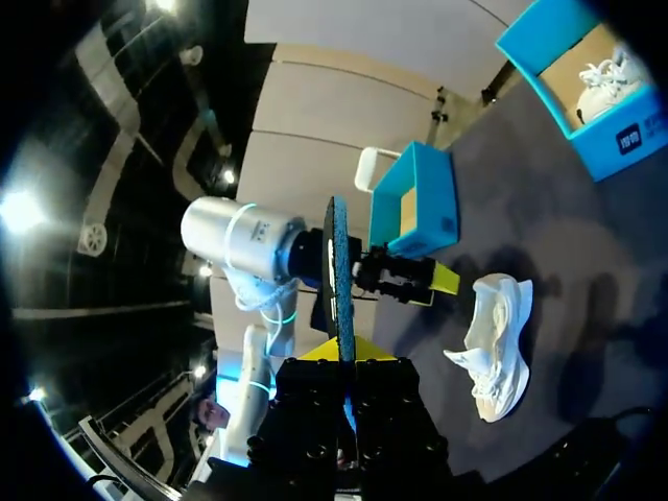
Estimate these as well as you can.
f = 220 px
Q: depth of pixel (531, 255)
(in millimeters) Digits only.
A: 312
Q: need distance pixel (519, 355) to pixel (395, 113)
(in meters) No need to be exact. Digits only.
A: 2.32
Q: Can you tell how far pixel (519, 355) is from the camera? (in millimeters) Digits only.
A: 272
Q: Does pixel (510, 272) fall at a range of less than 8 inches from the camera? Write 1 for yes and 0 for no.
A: 0
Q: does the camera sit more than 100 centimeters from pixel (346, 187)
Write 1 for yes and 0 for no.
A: 1
